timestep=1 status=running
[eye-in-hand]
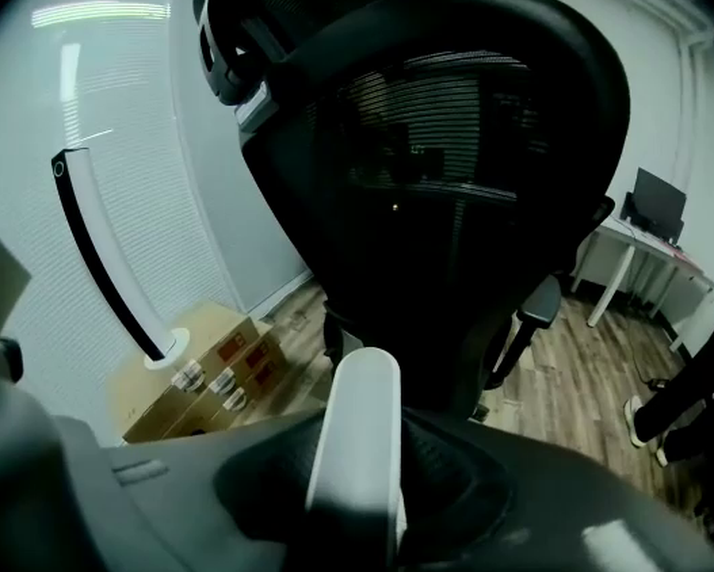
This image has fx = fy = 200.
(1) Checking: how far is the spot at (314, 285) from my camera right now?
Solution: 69.4 in
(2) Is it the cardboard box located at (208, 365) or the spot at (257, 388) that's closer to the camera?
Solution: the cardboard box located at (208, 365)
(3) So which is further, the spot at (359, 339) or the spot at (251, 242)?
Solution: the spot at (251, 242)
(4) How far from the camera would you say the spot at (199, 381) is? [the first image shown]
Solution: 25.1 in
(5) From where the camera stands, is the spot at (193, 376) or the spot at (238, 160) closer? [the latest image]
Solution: the spot at (193, 376)
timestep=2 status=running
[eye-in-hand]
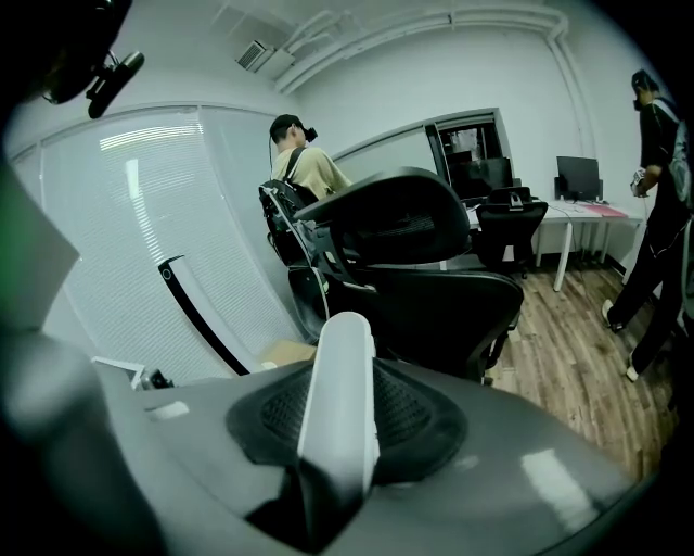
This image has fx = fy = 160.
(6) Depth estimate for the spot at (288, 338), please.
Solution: 53.7 in
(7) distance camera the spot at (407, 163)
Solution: 65.0 in
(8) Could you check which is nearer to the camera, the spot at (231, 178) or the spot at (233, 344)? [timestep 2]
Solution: the spot at (233, 344)
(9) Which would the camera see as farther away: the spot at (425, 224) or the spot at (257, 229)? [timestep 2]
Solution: the spot at (257, 229)
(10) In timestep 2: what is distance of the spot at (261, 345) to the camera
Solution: 44.7 in
